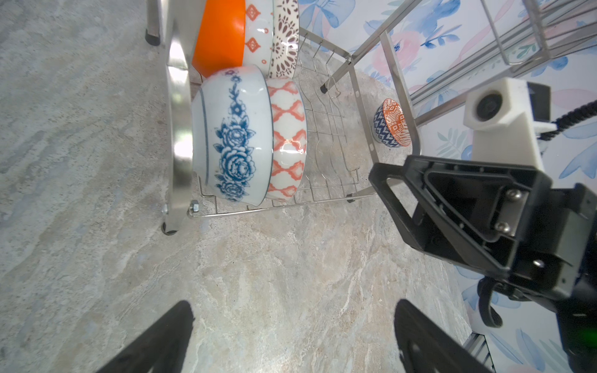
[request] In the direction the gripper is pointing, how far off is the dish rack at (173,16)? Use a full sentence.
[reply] For the fingertips to be even with the dish rack at (173,16), the arm must advance 6.2 cm.
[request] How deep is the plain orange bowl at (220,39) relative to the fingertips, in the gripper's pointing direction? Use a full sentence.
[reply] Counting only the direction the gripper points, the plain orange bowl at (220,39) is ahead of the jaw tips by 16.8 cm.
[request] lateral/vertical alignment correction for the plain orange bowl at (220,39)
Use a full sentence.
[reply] Aiming the tool tip at the plain orange bowl at (220,39) without moving forward requires 6.4 cm left and 11.8 cm up.
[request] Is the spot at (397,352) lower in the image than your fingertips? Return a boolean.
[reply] True.
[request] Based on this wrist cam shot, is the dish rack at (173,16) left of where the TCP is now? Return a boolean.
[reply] true
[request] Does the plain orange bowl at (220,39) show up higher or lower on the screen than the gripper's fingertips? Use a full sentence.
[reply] The plain orange bowl at (220,39) is higher in the picture.
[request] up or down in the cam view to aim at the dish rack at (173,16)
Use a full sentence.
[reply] Per the wrist feed, pointing the jaws at the dish rack at (173,16) needs a move up.
